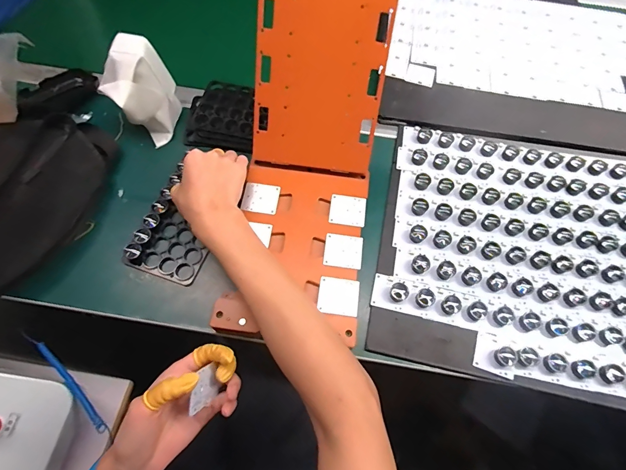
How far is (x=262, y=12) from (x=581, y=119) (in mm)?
542

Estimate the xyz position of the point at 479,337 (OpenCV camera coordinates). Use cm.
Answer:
(20.9, 12.9, 45.3)

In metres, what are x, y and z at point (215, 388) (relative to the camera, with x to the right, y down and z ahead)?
(-0.103, 0.162, 0.381)

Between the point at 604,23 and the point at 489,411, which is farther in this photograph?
the point at 489,411

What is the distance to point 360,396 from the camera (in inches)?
12.09

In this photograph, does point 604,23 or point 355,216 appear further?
point 604,23

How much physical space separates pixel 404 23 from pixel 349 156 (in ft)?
1.226

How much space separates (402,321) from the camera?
1.508 ft

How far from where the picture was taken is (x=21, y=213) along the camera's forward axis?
1.509 feet

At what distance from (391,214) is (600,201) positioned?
321 millimetres

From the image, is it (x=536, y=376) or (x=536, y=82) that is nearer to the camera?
(x=536, y=376)

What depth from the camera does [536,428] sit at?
2.803 ft

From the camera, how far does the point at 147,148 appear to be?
56.0 cm

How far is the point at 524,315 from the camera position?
456mm

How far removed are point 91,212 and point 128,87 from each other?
0.176m

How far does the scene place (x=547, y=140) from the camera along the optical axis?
582 mm

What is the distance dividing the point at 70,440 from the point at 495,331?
0.620m

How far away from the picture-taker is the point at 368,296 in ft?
1.540

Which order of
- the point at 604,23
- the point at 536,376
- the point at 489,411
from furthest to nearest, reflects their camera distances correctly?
the point at 489,411, the point at 604,23, the point at 536,376

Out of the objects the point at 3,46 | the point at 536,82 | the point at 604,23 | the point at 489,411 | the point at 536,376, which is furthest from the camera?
the point at 489,411

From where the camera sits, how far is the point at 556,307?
0.470 m

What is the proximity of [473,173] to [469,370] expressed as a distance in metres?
0.291

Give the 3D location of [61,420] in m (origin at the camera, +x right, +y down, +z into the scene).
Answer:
(-0.350, 0.258, 0.502)
